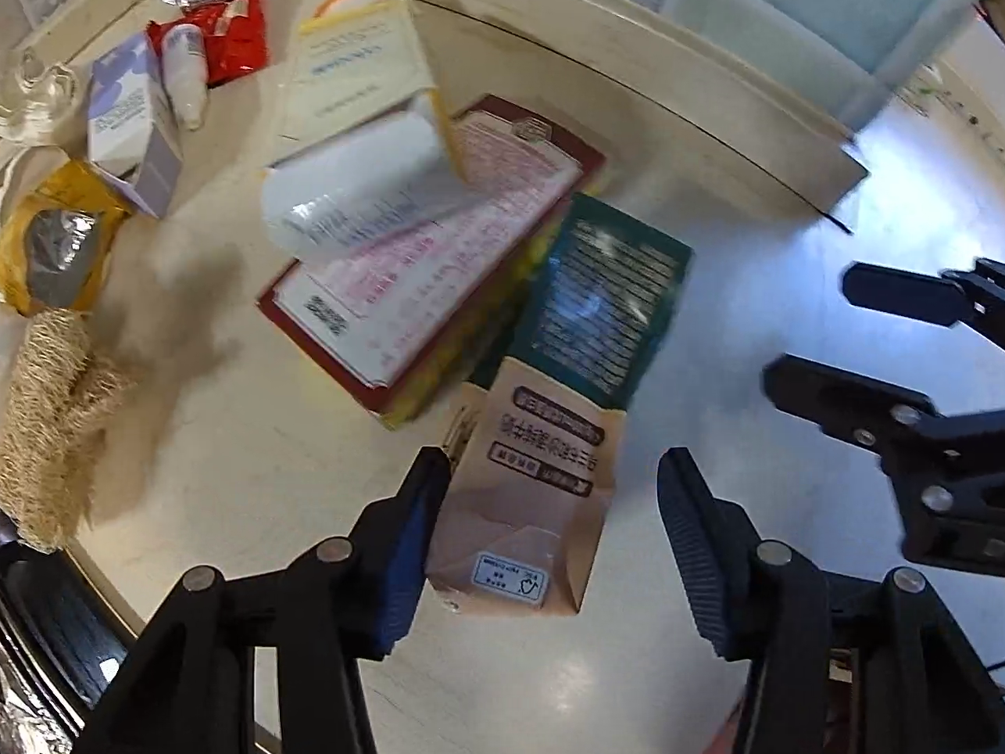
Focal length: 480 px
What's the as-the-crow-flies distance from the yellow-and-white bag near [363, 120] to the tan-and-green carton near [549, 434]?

91mm

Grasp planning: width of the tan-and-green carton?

34mm

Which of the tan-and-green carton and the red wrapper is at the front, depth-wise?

the tan-and-green carton

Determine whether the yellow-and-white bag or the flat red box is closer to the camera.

the yellow-and-white bag

